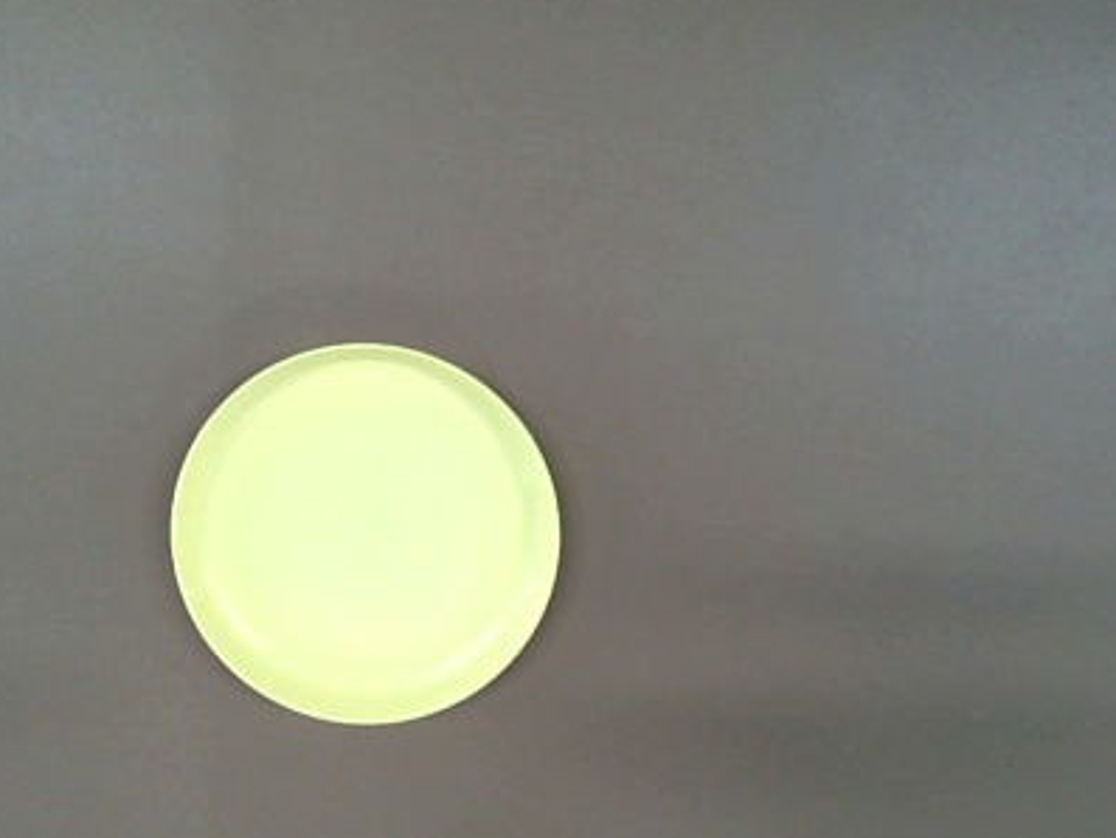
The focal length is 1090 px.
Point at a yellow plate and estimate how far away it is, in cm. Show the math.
Position in the image: (366, 504)
Edge pixels: (172, 532), (558, 532)
Apparent span = 558 − 172 = 386 px
True span ≈ 18.3 cm
Depth = focal length × true span ÷ apparent span = 1090 × 18.3 ÷ 386 = 51.7 cm
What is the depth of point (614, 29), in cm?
48.4
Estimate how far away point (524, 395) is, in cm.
51.6
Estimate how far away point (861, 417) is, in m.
0.52
